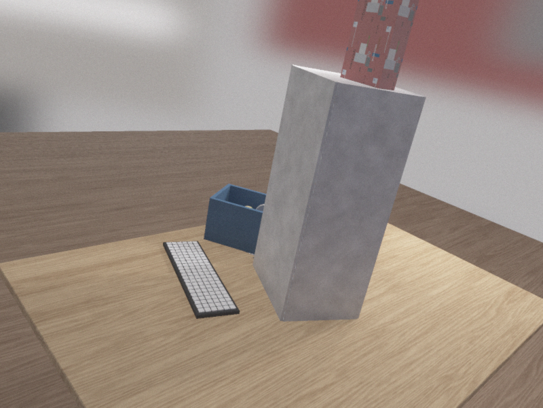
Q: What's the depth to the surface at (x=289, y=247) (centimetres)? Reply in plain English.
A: About 129 cm.
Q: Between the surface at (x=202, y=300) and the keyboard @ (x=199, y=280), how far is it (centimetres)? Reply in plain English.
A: It's about 11 cm.
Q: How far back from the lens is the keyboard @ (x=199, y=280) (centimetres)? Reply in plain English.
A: I'd estimate 142 cm.
